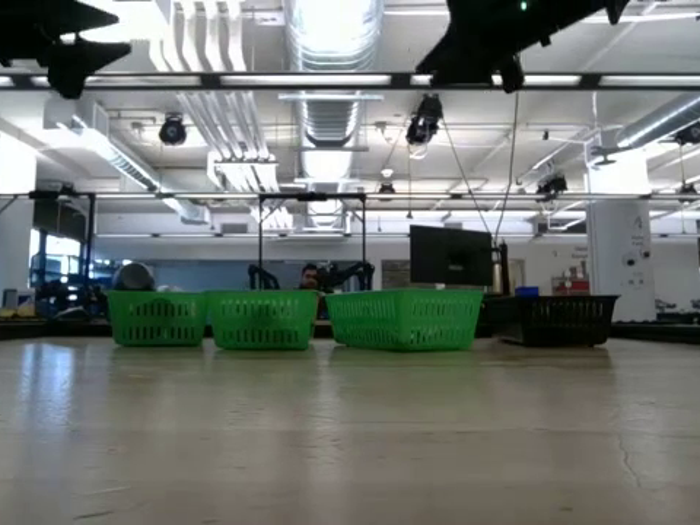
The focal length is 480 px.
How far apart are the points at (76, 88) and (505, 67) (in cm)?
56.1
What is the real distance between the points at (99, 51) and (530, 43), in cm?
51.8
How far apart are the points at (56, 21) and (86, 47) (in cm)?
8.3
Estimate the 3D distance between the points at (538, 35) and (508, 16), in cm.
4.0
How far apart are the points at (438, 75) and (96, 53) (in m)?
0.435
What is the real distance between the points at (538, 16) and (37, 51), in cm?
56.3
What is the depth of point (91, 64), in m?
0.596
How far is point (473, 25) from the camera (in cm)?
49.2
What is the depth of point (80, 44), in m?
0.599
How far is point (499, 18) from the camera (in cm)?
53.1
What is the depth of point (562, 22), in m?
0.514
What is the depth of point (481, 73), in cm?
59.1
